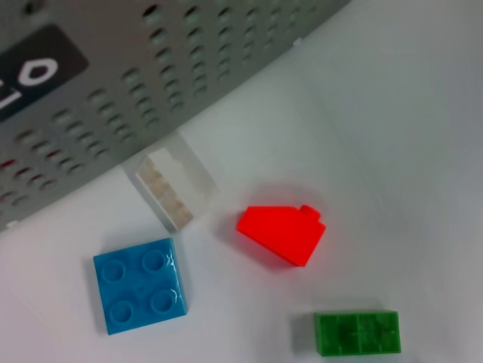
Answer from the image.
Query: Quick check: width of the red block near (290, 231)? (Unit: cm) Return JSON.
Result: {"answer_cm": 1.9}
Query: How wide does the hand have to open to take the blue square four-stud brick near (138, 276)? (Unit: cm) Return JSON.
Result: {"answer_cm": 3.1}
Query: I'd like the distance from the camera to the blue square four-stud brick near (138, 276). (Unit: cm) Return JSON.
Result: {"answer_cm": 18.1}
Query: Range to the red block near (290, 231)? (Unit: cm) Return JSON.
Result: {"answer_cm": 18.1}
